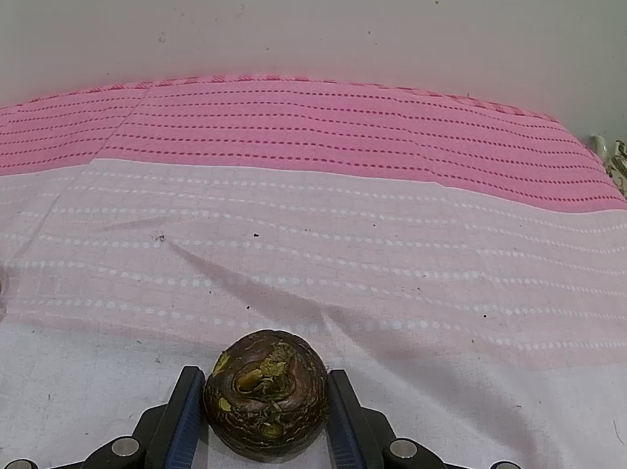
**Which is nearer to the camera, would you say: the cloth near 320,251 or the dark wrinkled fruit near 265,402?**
dark wrinkled fruit

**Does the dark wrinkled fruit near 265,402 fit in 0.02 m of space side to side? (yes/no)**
No.

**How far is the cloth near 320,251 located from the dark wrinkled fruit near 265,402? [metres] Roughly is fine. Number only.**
0.09

